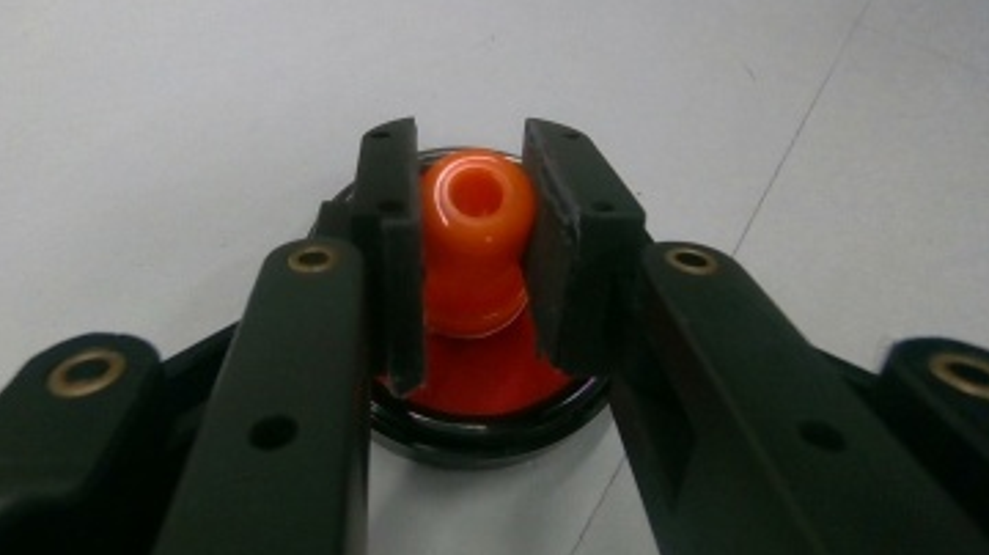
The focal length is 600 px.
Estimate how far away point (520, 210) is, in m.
0.094
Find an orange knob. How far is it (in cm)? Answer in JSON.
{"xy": [473, 185], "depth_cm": 9.7}
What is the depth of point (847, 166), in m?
0.154
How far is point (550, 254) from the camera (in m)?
0.085
